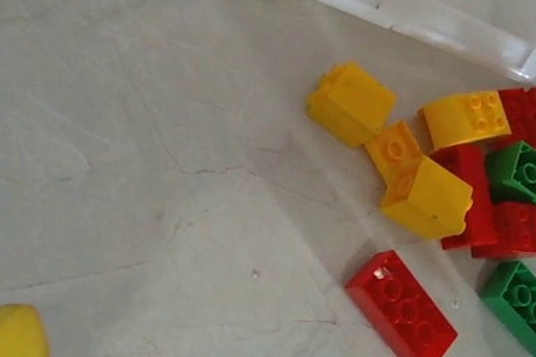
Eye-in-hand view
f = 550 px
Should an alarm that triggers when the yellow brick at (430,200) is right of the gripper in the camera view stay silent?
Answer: no
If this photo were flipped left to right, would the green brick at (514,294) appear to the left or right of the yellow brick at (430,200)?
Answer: left
